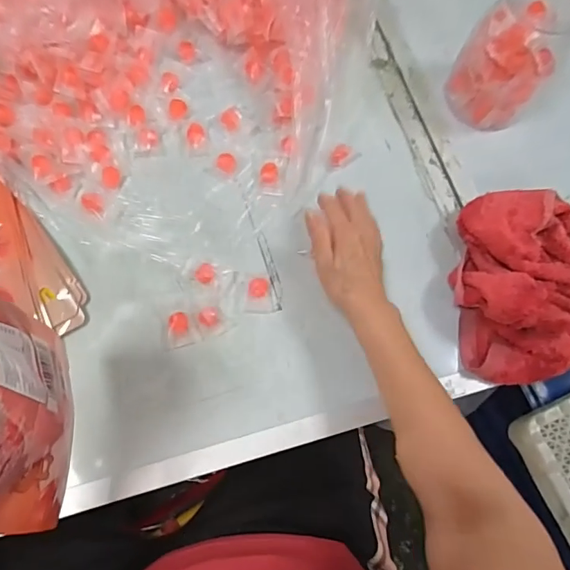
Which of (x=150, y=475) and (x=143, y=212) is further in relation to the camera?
(x=143, y=212)

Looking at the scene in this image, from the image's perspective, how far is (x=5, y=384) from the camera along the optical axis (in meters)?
0.220

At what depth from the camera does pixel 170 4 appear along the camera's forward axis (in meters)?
0.600

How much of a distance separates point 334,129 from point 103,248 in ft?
0.977

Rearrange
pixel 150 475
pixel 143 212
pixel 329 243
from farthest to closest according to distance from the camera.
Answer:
pixel 143 212 > pixel 329 243 > pixel 150 475

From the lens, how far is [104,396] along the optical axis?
0.426 metres

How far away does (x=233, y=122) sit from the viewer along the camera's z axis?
0.565 metres

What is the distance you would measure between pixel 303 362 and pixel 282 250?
0.131 m

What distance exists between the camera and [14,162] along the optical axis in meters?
0.497

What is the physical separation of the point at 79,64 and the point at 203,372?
1.217 feet

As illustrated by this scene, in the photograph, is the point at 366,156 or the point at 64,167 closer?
the point at 64,167

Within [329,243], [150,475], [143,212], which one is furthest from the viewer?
[143,212]

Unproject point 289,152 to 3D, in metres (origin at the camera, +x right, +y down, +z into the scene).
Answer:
(0.001, -0.146, 0.547)

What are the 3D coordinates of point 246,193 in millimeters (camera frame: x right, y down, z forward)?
(-48, -100, 538)

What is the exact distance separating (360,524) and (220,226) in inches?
14.50

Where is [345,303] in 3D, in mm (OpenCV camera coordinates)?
(56, 20, 441)

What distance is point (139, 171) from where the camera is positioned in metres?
0.532

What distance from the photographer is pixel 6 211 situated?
1.565ft

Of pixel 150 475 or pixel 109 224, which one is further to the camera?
pixel 109 224

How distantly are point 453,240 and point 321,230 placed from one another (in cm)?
17.3

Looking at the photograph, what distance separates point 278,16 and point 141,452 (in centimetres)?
49.1

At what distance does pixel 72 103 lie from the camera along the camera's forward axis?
0.532 meters

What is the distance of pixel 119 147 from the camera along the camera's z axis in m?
0.532
